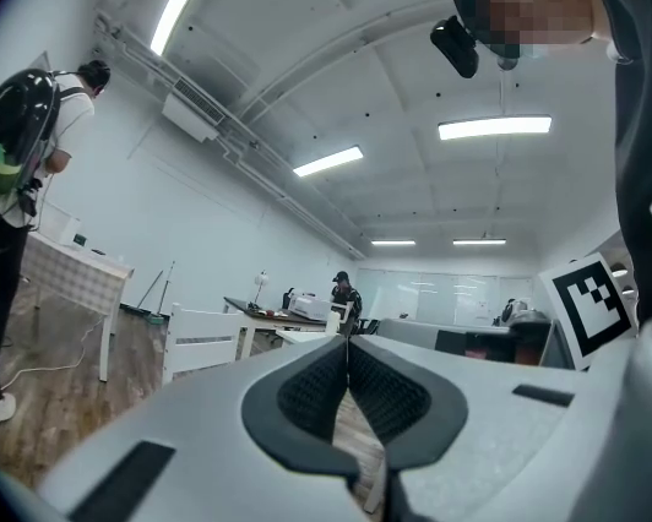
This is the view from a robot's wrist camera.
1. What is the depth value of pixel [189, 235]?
105.5 in
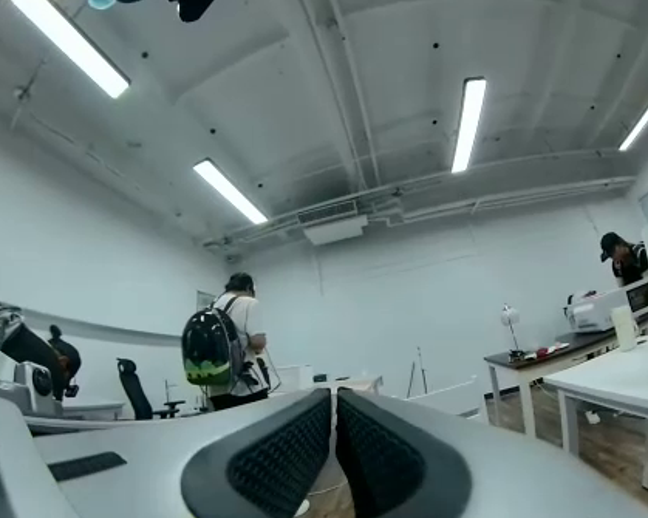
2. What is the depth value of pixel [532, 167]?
122.2 in
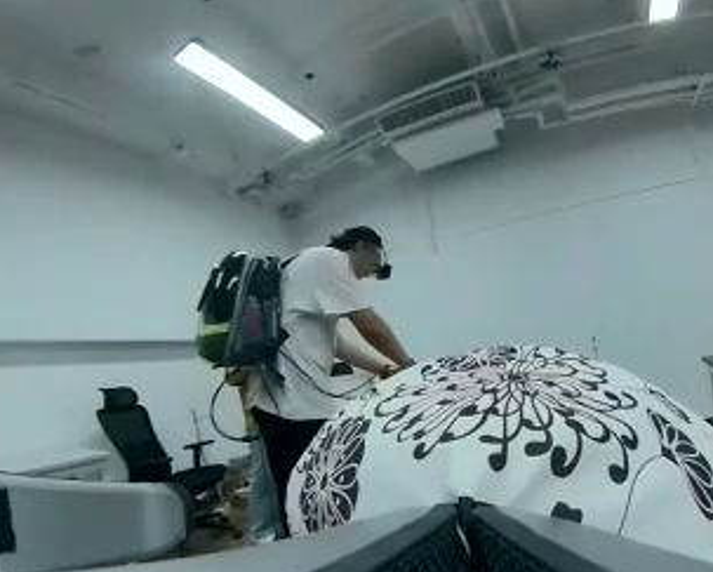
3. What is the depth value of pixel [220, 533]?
81.4 in
